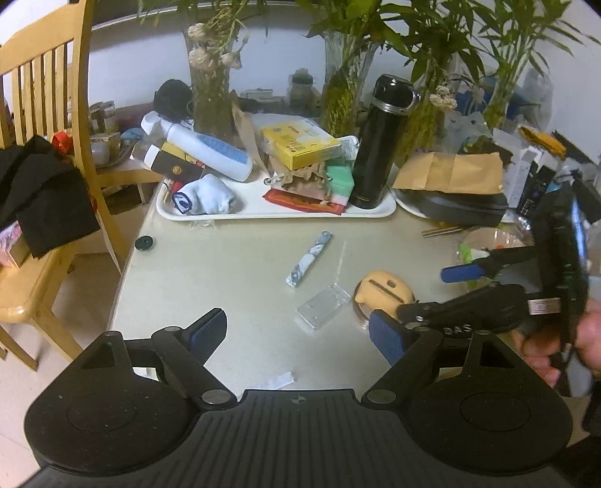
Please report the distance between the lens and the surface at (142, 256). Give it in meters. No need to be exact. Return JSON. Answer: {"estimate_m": 0.36}
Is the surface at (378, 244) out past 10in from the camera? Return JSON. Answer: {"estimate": true}
